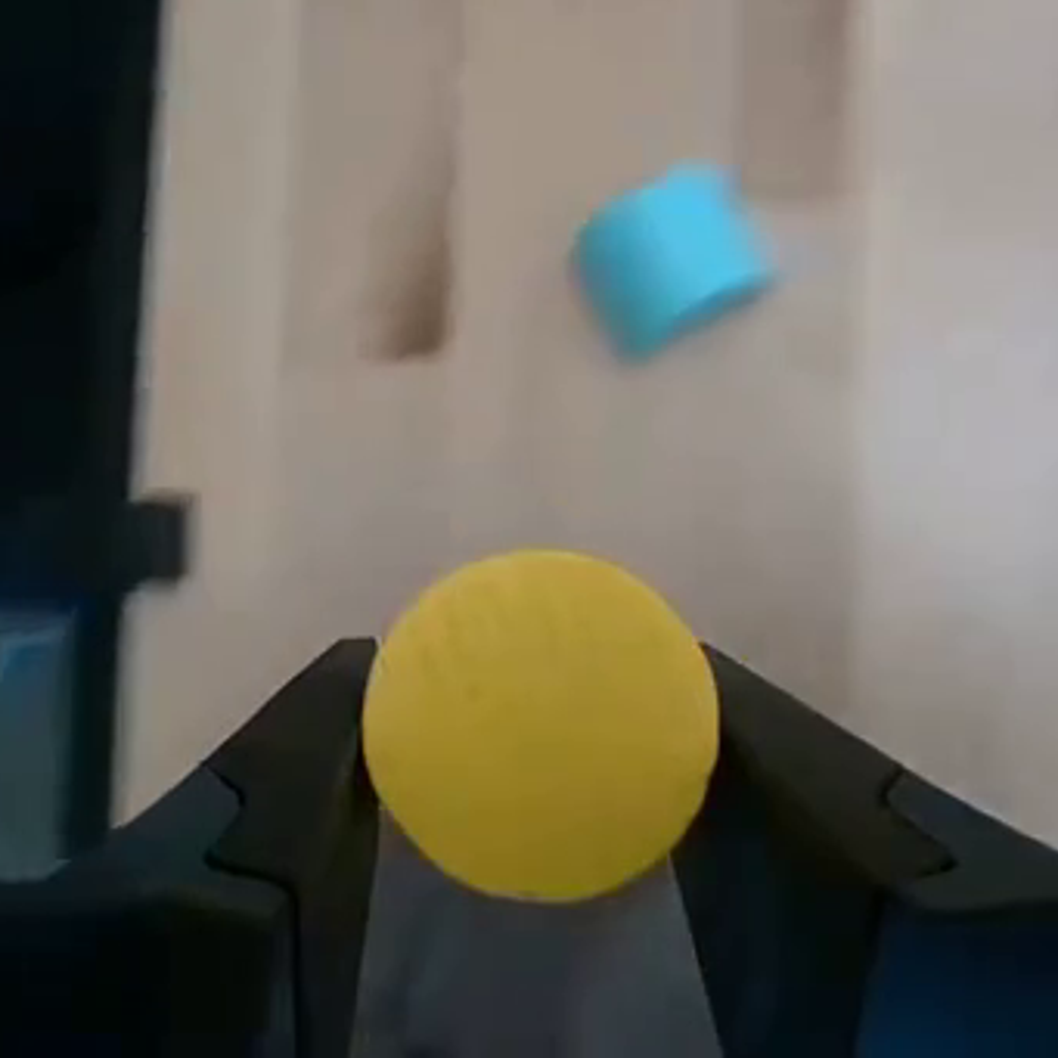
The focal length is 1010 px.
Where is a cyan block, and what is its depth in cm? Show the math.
Pixel: (671, 259)
Endpoints: (588, 301), (749, 213)
Span in pixels = √((749 − 588)² + (301 − 213)²) = 183 px
Actual span ≈ 3.9 cm
Distance from the camera = focal length × actual span ÷ span in pixels = 1010 × 3.9 ÷ 183 = 21.5 cm
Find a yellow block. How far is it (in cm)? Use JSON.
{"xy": [541, 721], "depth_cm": 8.2}
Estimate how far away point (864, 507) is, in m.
0.212
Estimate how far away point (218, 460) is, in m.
0.273
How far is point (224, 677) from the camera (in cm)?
26.8
